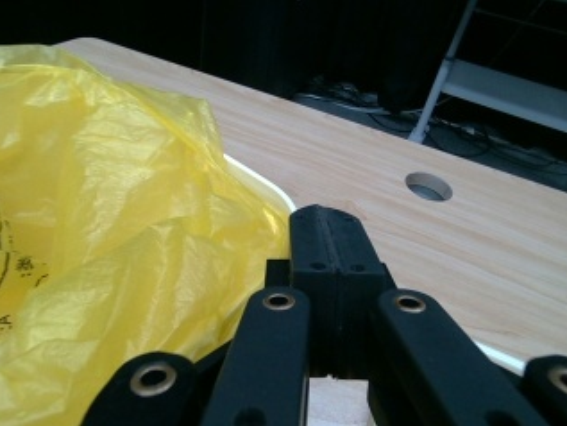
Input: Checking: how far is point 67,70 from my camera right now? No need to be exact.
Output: Approximately 0.16 metres.
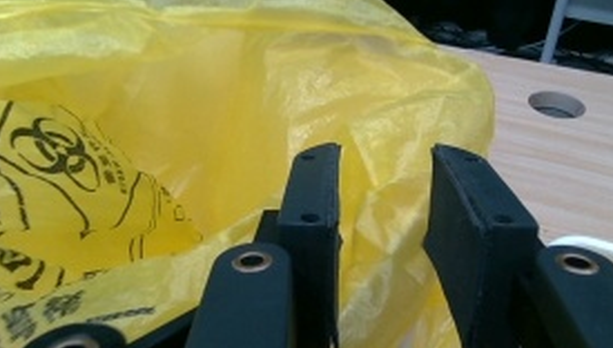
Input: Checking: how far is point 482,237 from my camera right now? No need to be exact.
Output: Approximately 0.07 metres.
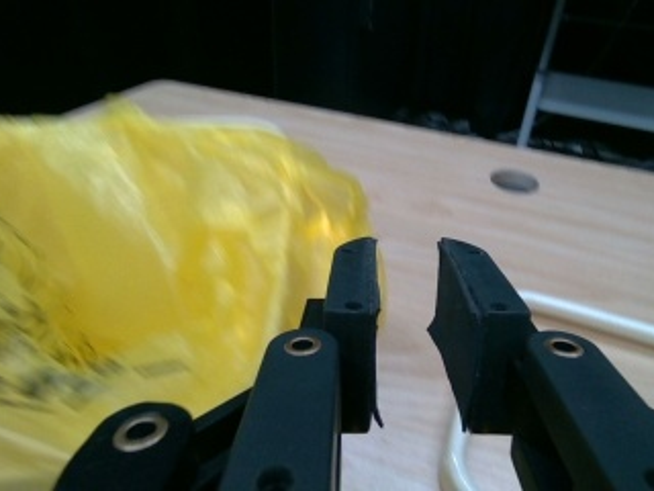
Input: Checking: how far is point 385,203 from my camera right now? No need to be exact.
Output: Approximately 0.41 metres.
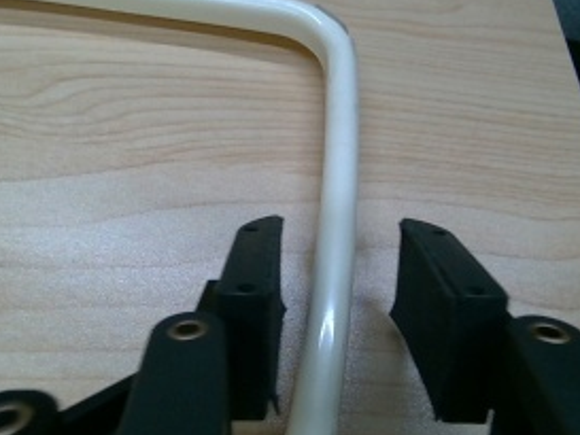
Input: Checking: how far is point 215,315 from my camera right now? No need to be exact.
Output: Approximately 0.07 metres.
